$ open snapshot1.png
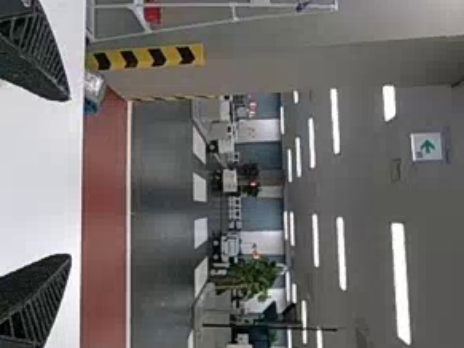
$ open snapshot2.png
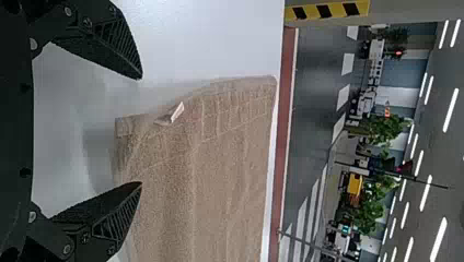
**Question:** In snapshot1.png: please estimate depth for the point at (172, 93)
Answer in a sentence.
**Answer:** I'd say 2.82 meters.

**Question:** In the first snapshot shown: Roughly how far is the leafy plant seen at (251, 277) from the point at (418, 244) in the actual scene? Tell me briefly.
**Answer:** Looks like 6.00 meters.

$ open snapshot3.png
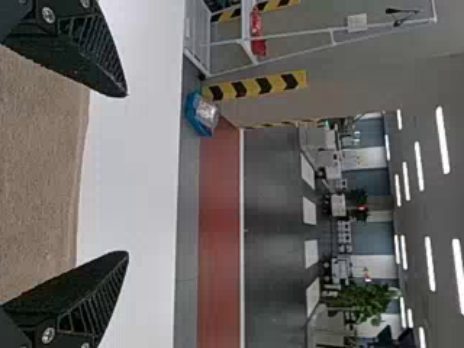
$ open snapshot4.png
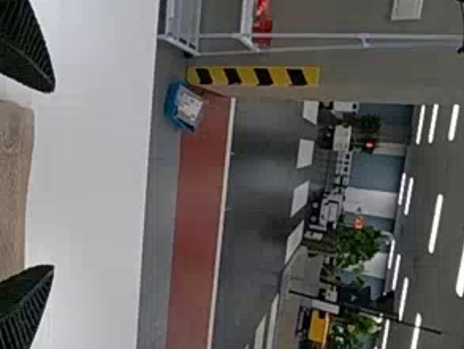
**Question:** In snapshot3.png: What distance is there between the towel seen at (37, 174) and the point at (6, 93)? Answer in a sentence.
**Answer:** I'd say 0.07 meters.

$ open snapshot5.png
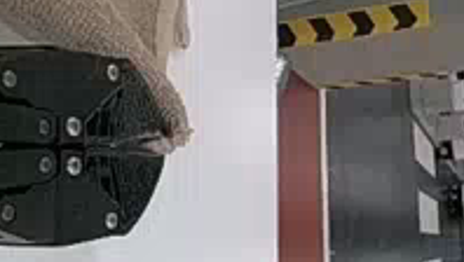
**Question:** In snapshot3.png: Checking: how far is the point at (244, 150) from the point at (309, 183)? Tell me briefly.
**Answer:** Straight line: 4.74 meters.

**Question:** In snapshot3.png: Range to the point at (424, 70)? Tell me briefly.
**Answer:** 1.96 meters, roughly.

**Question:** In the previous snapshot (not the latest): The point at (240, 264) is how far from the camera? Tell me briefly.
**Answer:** Depth: 3.95 meters.

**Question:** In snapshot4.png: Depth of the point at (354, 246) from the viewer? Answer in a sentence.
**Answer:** The depth is 8.96 meters.

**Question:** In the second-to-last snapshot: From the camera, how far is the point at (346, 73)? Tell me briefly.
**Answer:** 1.85 meters or so.

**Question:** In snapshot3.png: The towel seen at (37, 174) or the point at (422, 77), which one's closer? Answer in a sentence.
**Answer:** That would be the towel seen at (37, 174).

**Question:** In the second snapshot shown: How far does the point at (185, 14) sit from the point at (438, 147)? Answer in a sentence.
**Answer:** The distance is about 9.25 meters.

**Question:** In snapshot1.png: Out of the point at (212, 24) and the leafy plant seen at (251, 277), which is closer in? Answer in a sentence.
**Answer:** Pretty sure it's the point at (212, 24).

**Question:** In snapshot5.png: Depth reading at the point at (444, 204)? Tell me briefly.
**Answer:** 8.72 meters or so.

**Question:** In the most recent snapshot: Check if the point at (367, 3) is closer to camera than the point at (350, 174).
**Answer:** yes

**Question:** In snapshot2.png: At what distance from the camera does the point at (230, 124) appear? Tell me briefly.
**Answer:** 0.35 meters.

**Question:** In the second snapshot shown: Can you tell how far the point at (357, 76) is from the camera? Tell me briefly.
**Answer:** 8.76 meters from the camera.

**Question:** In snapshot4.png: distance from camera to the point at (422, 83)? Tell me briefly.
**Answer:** About 1.76 meters from the camera.

